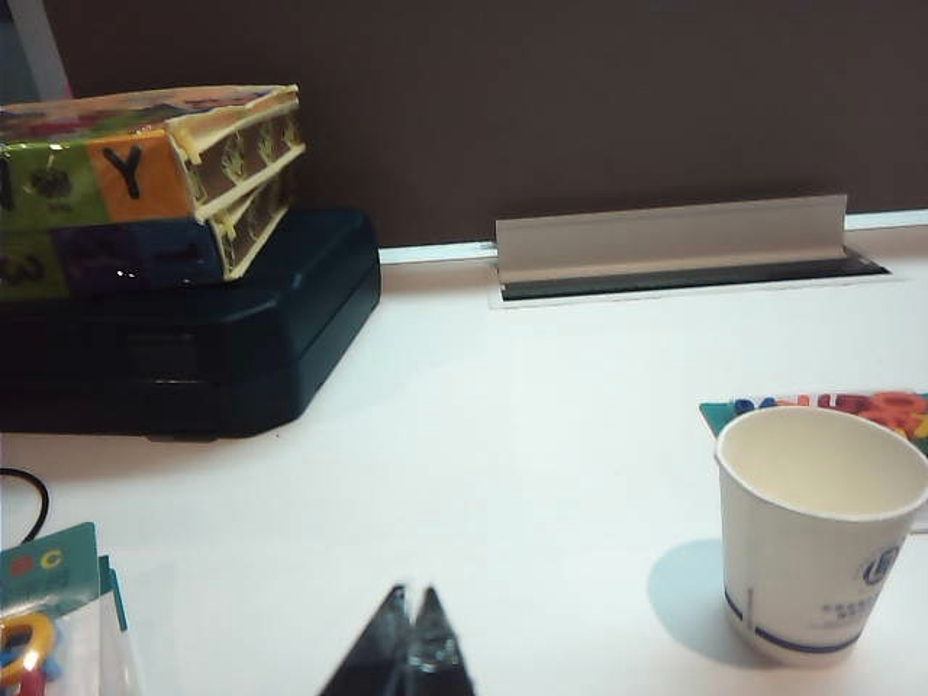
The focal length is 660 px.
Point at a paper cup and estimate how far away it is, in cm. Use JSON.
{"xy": [822, 486], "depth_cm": 28.2}
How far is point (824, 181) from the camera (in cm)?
71.8
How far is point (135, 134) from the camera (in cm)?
39.9
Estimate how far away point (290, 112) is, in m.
0.61
